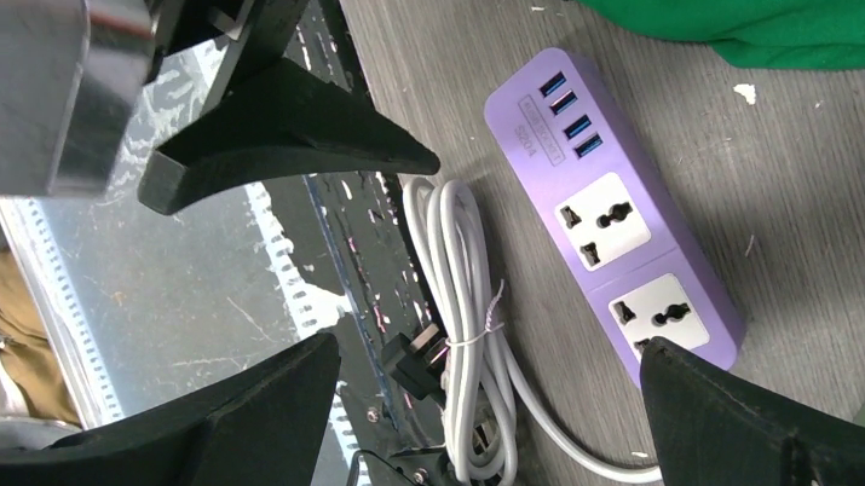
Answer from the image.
The socket seen at x=582, y=165 is placed, relative to the green cloth seen at x=791, y=28, to the left in this shot.
For the green cloth seen at x=791, y=28 versus the socket seen at x=582, y=165 in the camera frame, the vertical direction is up.
